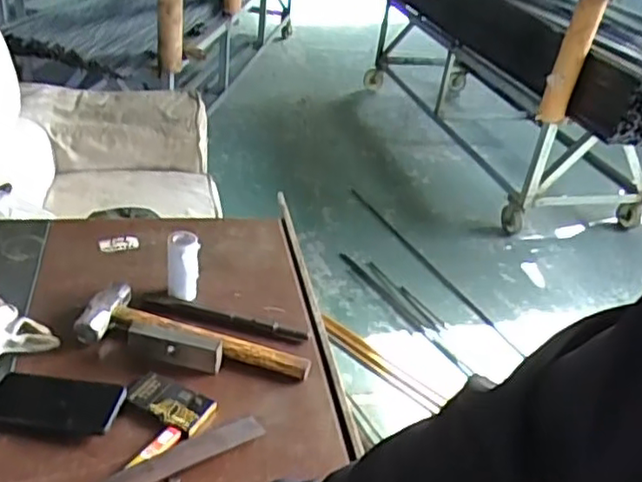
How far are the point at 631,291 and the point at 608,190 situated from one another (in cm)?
52.4

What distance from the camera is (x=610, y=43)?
2.281 meters

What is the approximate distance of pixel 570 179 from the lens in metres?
2.592

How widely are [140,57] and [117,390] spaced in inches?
83.37

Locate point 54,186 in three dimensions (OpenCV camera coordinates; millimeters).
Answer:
(-795, -162, 1931)

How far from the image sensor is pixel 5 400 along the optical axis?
2.467 ft

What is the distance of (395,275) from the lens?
2.320m

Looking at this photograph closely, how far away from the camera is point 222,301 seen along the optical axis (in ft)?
3.215

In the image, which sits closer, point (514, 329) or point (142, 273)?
point (142, 273)

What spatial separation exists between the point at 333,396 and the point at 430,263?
5.305 feet

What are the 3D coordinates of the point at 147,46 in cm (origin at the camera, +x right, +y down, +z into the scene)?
(-71.6, -80.0, 268.5)

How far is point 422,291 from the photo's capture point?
2.266 meters

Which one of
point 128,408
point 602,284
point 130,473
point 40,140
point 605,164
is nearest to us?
point 130,473

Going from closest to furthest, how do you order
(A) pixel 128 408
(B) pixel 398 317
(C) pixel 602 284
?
(A) pixel 128 408, (B) pixel 398 317, (C) pixel 602 284

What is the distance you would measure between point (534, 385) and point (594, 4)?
6.717ft

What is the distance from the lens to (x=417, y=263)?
2.382 m

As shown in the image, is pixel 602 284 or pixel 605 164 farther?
pixel 605 164

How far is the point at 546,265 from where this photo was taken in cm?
251.0

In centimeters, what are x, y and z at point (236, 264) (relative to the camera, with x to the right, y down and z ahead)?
(-13.8, 3.9, 106.8)

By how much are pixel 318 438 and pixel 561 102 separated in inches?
76.29

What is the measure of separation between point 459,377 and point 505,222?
894 mm

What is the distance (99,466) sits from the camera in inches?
28.04

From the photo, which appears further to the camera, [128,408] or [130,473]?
[128,408]
